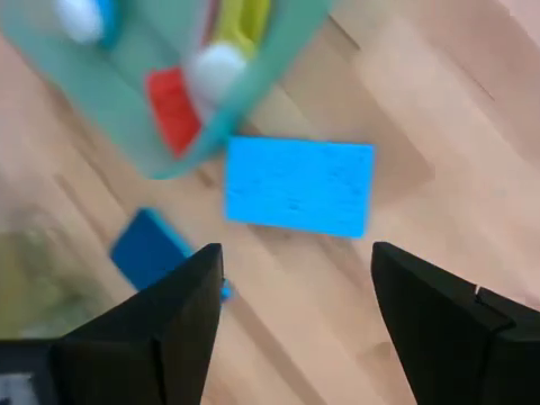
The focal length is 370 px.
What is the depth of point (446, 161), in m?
0.23
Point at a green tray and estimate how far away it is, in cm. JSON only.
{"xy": [154, 107], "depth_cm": 26.0}
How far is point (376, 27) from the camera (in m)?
0.24
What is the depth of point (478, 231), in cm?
23.4
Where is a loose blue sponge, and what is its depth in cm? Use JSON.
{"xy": [299, 185], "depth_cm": 25.6}
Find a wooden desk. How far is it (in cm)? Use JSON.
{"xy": [497, 146], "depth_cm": 22.4}
